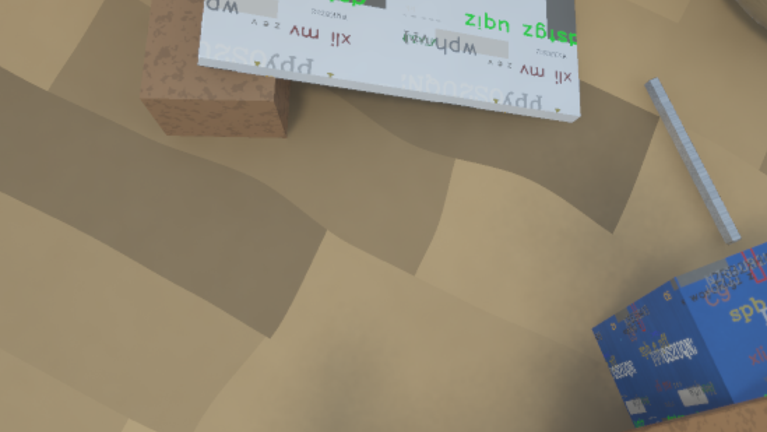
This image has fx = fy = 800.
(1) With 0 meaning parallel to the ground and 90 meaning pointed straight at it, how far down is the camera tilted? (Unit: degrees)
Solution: 74
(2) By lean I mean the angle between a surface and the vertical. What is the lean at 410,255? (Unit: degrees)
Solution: 90
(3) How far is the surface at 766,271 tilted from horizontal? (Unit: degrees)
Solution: 0
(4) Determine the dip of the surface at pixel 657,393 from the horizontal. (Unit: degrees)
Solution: 90
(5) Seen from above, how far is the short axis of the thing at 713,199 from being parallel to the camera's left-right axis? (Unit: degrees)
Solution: 17
